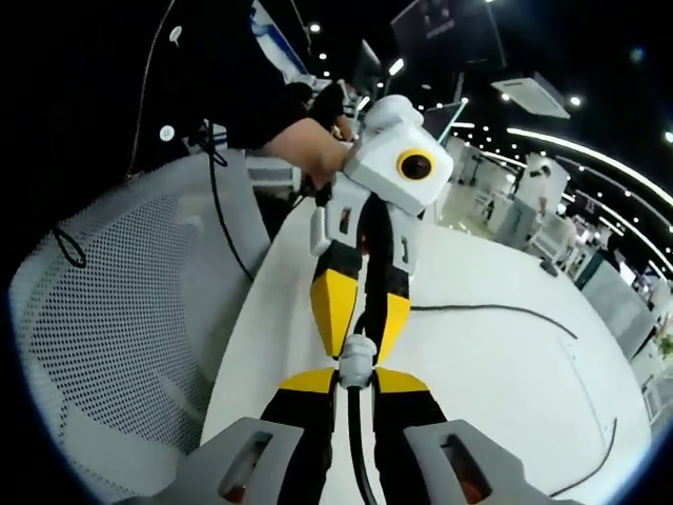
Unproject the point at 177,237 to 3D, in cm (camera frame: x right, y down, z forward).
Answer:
(-16.4, -2.3, 17.2)

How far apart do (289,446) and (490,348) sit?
1.039 ft

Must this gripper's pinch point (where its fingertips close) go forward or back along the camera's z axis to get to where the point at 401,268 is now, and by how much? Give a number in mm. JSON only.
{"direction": "forward", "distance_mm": 32}

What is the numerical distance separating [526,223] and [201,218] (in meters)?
3.637

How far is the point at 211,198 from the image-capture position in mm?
226

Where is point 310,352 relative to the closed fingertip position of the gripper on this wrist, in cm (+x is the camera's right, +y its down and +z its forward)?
(-3.8, 3.0, 8.1)

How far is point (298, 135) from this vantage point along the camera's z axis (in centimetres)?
24.9

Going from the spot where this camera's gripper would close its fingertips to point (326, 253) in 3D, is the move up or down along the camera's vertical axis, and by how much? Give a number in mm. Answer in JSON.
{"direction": "up", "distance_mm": 67}

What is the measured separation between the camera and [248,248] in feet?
0.997

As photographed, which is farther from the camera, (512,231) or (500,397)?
(512,231)

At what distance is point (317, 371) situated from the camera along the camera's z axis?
100 mm

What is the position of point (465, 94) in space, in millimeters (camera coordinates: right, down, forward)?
(2460, -3408, 3103)

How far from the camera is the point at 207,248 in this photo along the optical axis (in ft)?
0.707

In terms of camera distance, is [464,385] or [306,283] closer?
[464,385]

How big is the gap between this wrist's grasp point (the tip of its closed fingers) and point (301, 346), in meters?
0.100

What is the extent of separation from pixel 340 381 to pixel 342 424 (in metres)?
0.085

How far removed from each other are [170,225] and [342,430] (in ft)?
0.790

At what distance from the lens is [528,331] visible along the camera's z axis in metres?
0.296

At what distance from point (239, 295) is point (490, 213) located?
177.09 inches

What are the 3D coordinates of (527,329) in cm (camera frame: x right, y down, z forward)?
(34.3, 13.1, 30.0)

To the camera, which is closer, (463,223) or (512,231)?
(512,231)

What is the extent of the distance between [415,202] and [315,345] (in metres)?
0.166

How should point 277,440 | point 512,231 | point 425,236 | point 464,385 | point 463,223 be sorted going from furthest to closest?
1. point 463,223
2. point 512,231
3. point 425,236
4. point 464,385
5. point 277,440

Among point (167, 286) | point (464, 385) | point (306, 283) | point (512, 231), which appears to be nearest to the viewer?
point (167, 286)

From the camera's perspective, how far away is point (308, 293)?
0.280m

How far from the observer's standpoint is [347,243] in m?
0.143

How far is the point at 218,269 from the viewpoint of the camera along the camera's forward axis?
9.03 inches
